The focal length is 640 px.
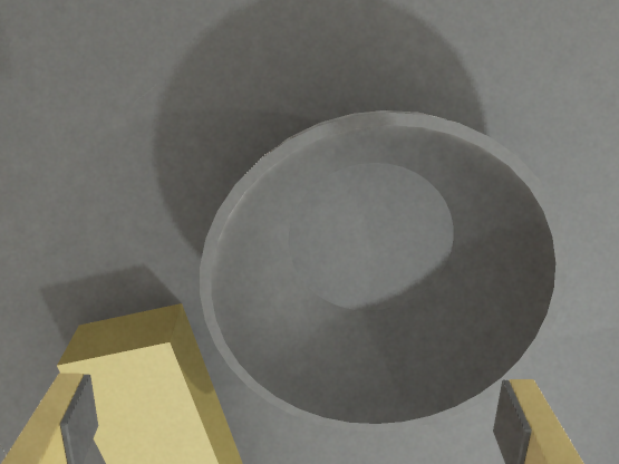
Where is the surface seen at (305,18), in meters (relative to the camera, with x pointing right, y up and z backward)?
(-0.001, 0.057, -0.171)

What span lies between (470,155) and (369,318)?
6.5cm

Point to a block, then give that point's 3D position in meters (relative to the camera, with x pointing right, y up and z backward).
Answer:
(156, 407), at (-0.048, -0.055, -0.200)

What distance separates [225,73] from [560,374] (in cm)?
15.2

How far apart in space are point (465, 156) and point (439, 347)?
0.063 m

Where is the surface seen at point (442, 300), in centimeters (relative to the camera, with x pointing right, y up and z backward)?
(4.2, -2.2, -20.1)

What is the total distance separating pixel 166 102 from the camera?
18.0 centimetres

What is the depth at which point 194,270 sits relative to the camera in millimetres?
204

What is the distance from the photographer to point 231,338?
0.586 feet

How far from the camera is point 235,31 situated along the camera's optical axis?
6.78 inches

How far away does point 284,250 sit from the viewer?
0.642ft

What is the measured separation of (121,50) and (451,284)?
11.9cm

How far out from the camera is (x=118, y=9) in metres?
0.169

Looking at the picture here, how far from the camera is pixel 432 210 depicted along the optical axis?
0.628 ft

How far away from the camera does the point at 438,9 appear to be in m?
0.171
